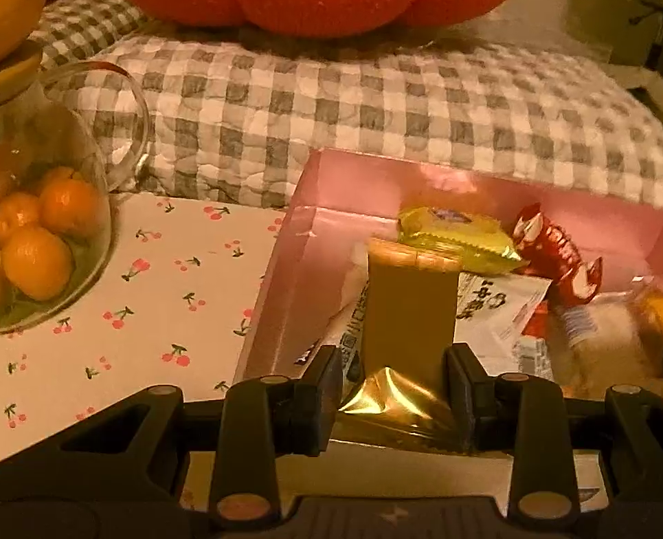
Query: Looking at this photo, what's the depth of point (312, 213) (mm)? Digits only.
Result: 318
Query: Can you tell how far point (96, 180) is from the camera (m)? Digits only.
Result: 0.269
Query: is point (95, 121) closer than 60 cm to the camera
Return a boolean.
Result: true
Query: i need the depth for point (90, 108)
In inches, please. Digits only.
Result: 12.1
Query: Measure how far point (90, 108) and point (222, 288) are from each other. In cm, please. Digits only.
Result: 16.1
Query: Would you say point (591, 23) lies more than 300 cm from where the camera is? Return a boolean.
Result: false
